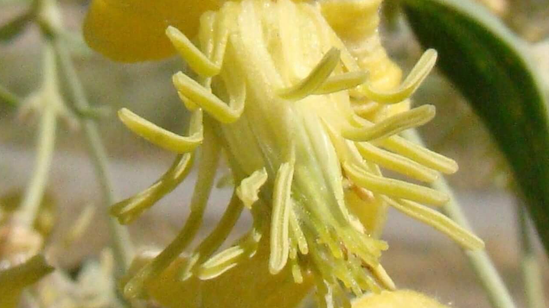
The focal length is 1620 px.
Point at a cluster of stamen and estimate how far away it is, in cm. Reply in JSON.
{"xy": [290, 148], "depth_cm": 9.7}
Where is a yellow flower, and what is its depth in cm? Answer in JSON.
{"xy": [267, 64], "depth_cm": 10.0}
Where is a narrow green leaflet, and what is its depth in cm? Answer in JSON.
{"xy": [503, 110], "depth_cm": 11.9}
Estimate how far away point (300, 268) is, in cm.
9.6
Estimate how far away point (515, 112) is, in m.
0.118
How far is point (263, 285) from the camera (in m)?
0.099
